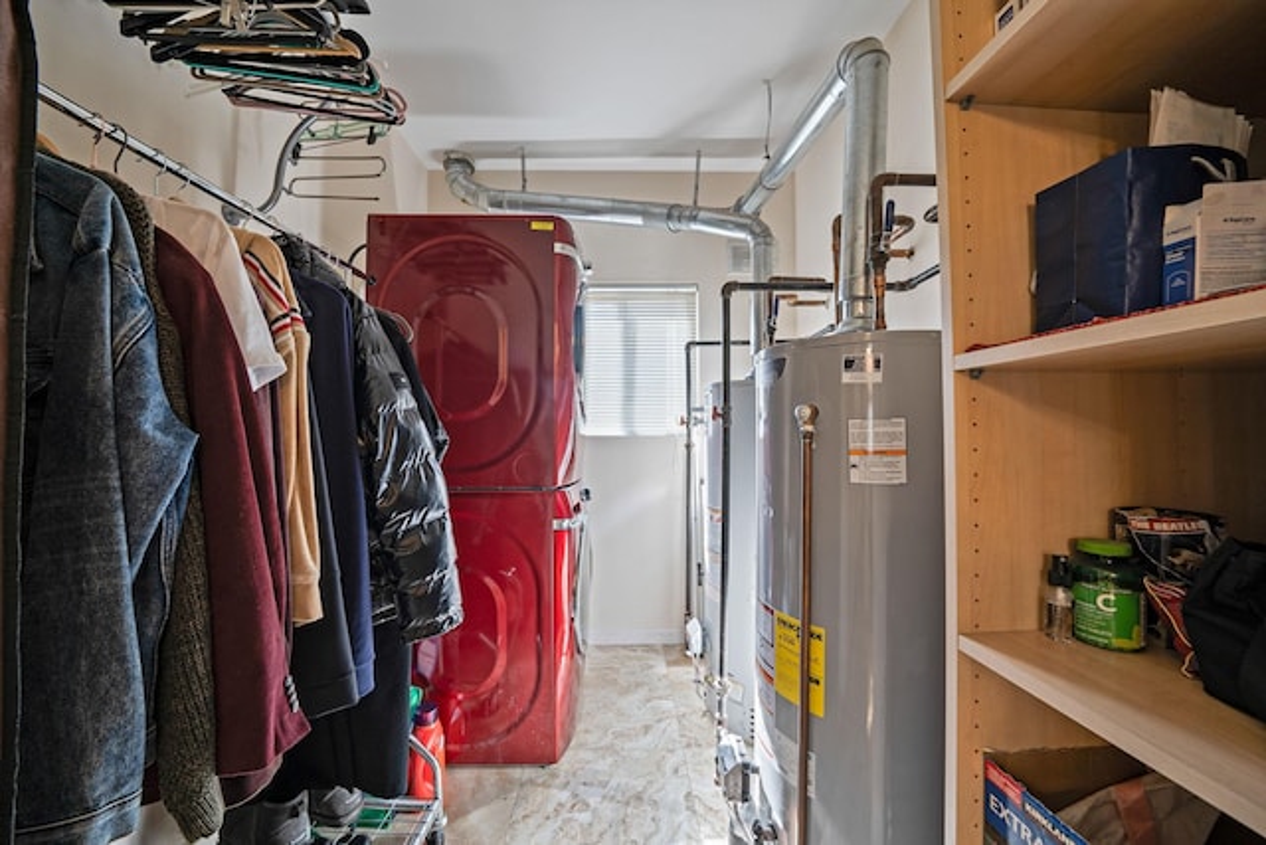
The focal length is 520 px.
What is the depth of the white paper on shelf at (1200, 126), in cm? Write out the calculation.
Endpoints: (1149, 115), (1252, 127)
Physical size: about 12.9 cm
Size in the image = sqrt((1252 - 1149)^2 + (127 - 115)^2) = 104 px
Depth = focal length * physical size / size in the image = 520 * 12.9 / 104 = 64.5 cm
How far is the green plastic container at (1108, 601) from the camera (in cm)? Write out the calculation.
Endpoints: (1108, 539), (1108, 650)
Physical size: about 15.9 cm
Size in the image = 650 - 539 = 111 px
Depth = focal length * physical size / size in the image = 520 * 15.9 / 111 = 74.5 cm
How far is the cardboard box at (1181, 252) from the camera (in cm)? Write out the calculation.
Endpoints: (1182, 204), (1176, 303)
Physical size: about 11.3 cm
Size in the image = sqrt((1182 - 1176)^2 + (303 - 204)^2) = 99 px
Depth = focal length * physical size / size in the image = 520 * 11.3 / 99 = 59.4 cm
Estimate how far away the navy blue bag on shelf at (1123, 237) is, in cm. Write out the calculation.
Endpoints: (1057, 182), (1243, 181)
Physical size: about 22.7 cm
Size in the image = sqrt((1243 - 1057)^2 + (182 - 181)^2) = 186 px
Depth = focal length * physical size / size in the image = 520 * 22.7 / 186 = 63.5 cm
